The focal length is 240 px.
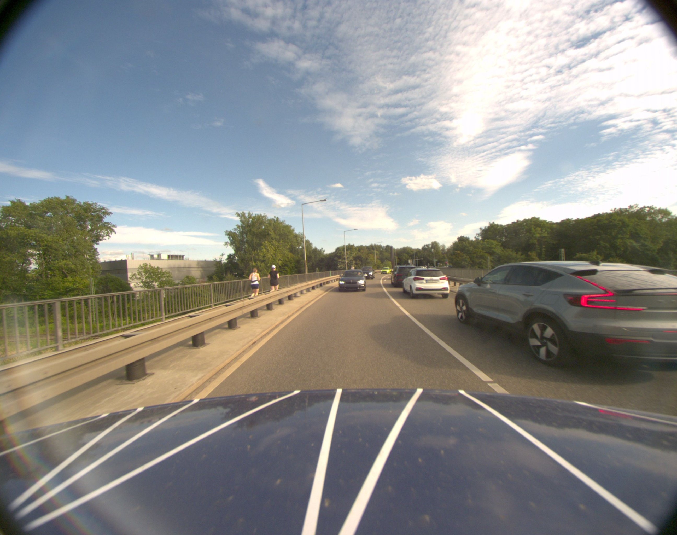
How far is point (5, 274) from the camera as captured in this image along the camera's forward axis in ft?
182

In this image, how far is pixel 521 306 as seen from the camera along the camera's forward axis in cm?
405

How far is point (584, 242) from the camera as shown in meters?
67.1

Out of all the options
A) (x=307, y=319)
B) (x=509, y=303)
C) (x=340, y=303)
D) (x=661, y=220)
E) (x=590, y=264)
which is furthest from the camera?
(x=661, y=220)

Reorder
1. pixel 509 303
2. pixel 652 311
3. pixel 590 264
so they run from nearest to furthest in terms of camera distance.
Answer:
pixel 652 311 → pixel 509 303 → pixel 590 264

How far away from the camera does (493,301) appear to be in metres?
4.83

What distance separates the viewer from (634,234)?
64.7 meters

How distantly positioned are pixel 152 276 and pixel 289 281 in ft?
184

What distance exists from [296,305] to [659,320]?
9.49 m

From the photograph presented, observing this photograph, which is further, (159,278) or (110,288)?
(110,288)

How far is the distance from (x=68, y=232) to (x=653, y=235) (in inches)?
6716

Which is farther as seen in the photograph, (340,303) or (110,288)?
(110,288)

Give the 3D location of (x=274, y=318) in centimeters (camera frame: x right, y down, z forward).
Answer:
(-211, 157, 771)

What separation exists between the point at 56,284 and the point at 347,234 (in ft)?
240

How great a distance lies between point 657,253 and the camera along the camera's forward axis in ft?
233

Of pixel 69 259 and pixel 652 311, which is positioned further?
pixel 69 259

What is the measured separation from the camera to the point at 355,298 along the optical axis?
502 inches

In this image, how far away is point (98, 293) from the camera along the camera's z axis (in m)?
60.6

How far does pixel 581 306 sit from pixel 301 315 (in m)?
7.15

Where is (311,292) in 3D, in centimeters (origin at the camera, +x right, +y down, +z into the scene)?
(-177, 143, 1514)

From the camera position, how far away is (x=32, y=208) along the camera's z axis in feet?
222

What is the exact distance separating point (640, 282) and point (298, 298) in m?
11.1

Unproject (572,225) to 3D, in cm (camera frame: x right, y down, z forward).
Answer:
(7333, -1406, 7490)
